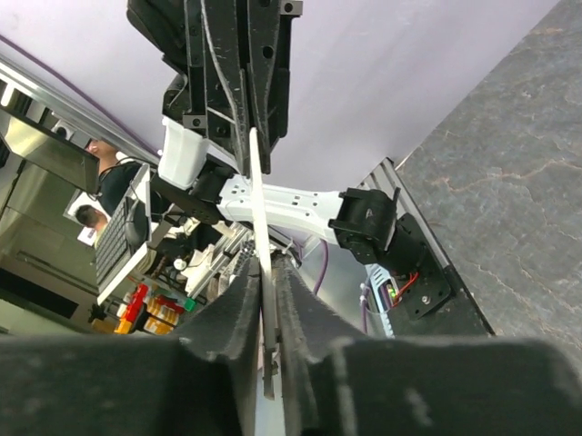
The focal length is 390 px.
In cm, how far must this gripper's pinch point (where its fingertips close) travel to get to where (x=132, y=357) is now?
11.7

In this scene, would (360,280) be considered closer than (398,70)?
Yes

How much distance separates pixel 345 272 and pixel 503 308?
32.8 centimetres

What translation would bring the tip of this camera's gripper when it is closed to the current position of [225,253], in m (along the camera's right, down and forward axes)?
(-0.225, 0.109, 1.230)

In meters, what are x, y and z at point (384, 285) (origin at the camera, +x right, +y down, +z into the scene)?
(0.146, 0.107, 0.626)

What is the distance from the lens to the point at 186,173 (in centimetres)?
56.0

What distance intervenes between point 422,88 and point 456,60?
74mm

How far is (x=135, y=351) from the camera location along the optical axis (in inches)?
1.28

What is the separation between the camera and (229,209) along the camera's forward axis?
0.601 metres

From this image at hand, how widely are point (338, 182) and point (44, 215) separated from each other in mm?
4533

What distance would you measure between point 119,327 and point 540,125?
3889 millimetres

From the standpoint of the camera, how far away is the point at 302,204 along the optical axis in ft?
1.827

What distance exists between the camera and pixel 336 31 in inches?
27.75

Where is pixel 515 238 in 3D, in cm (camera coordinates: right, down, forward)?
(26.6, 2.4, 47.8)

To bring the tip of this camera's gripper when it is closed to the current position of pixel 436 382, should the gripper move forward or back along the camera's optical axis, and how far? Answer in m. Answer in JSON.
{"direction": "back", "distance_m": 0.117}

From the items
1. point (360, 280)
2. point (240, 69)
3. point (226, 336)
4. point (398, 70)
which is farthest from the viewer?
point (398, 70)

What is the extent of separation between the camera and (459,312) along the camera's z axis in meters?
0.485

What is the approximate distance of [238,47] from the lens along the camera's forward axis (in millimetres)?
245

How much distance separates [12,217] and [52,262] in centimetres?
67.0

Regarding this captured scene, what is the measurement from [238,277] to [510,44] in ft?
2.633

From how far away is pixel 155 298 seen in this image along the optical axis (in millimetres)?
3885

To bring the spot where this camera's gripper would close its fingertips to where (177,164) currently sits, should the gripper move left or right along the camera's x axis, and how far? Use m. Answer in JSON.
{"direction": "left", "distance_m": 0.151}

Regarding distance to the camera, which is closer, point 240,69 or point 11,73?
point 240,69

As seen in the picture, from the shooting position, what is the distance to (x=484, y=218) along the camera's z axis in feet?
1.757

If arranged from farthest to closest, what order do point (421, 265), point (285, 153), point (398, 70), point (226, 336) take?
point (285, 153), point (398, 70), point (421, 265), point (226, 336)

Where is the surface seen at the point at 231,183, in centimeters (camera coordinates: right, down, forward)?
(-9.4, -5.5, 61.5)

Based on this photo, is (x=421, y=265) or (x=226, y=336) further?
(x=421, y=265)
